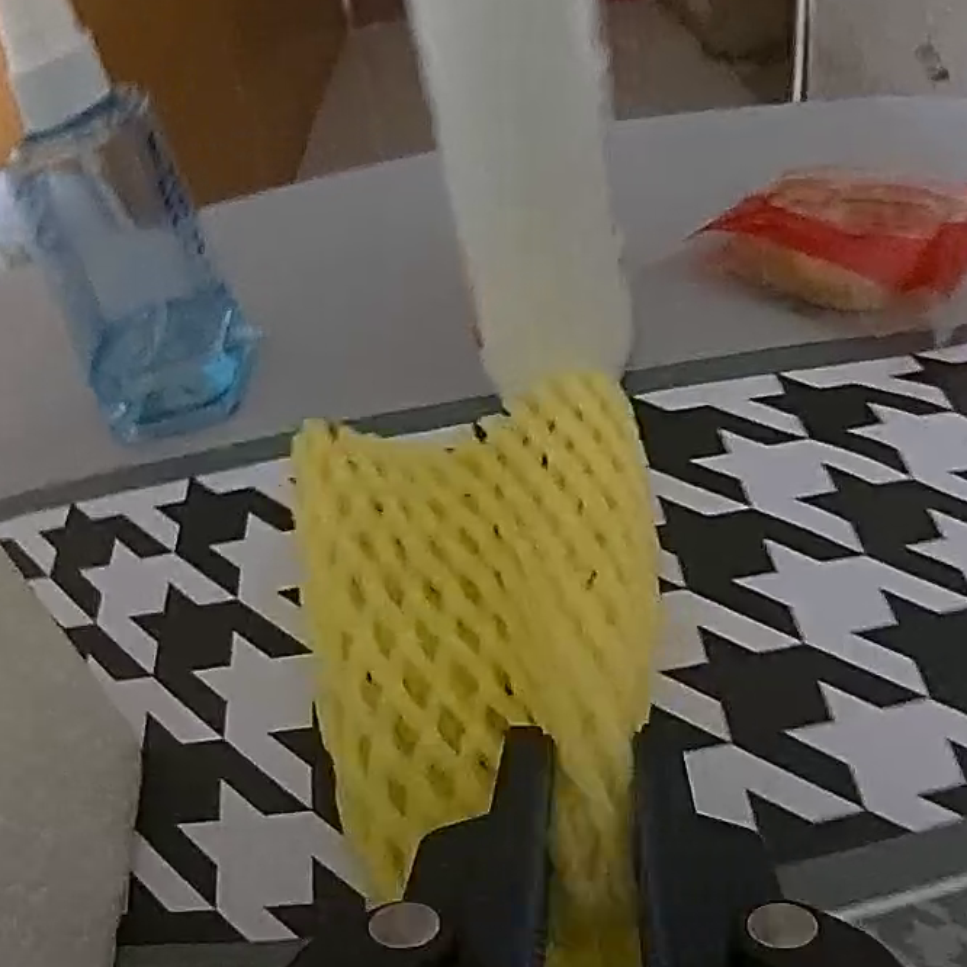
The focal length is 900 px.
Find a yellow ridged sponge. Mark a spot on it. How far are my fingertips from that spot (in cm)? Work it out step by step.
Where the fingertips would meet: at (586, 754), depth ~ 13.1 cm
Yellow ridged sponge: at (479, 588), depth ~ 15.6 cm
Forward = object depth - fingertip depth = 15.6 - 13.1 = 2.5 cm
Right of the fingertips ~ -1.9 cm
Down from the fingertips ~ -2.3 cm
Straight-line distance = sqrt(forward**2 + right**2 + down**2) = sqrt(2.5**2 + (-1.9)**2 + (-2.3)**2) = 3.9 cm
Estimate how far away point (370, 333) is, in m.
0.239
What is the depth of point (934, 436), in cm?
19.0
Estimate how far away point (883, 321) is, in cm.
21.4
